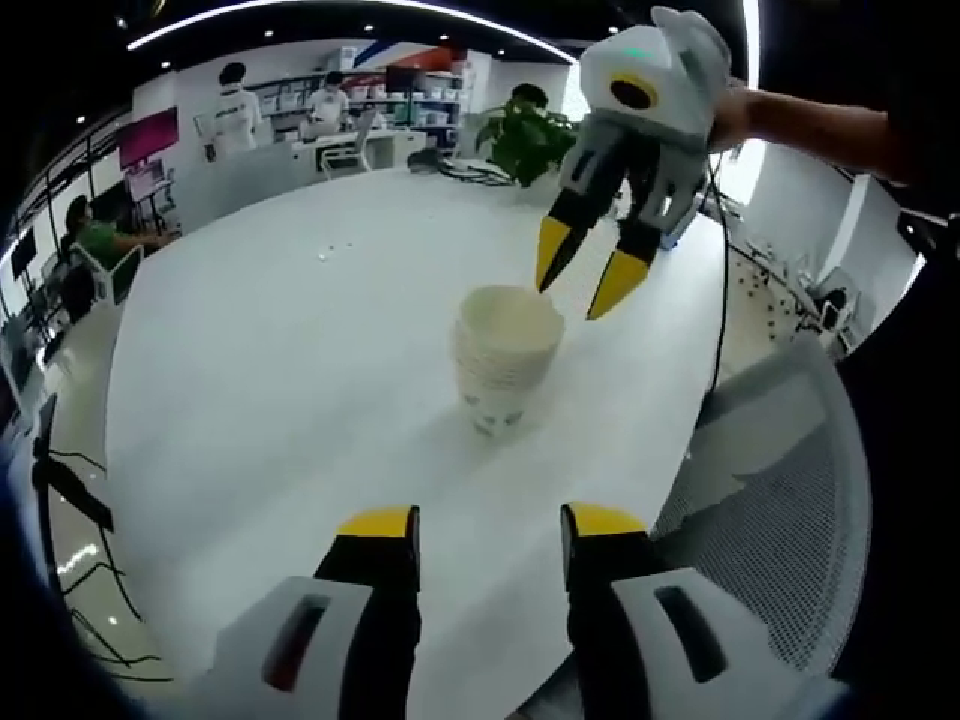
Q: Would a depth camera at this viewpoint give the potted plant a greater depth reading than the cup?
A: Yes.
Q: In a nearest-first ordering of the cup and the potted plant by distance from the camera, would placing the potted plant first be correct or wrong?
A: Wrong.
